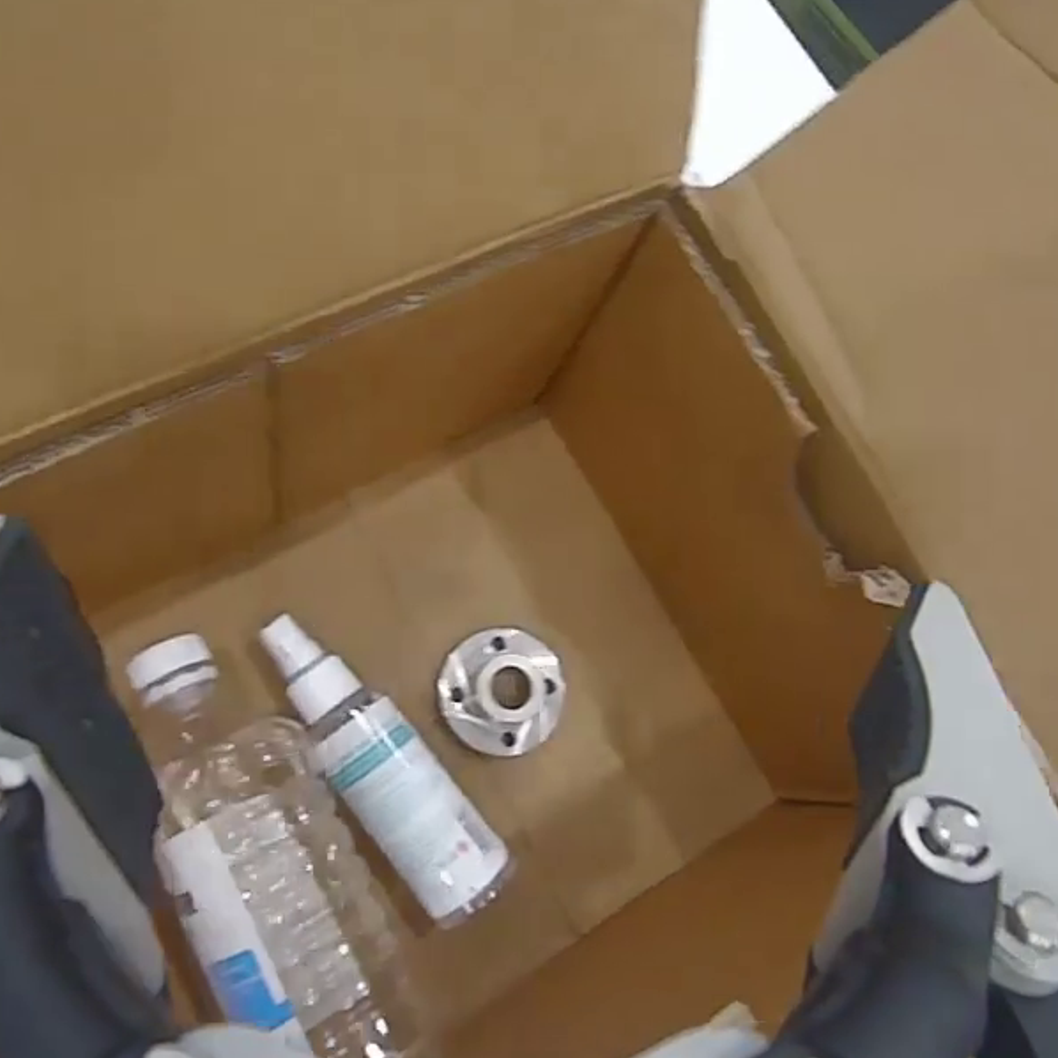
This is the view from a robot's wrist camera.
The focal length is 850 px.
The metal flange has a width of 6 cm.
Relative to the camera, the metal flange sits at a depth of 37 cm.
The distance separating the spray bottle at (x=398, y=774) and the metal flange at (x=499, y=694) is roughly 6 cm.
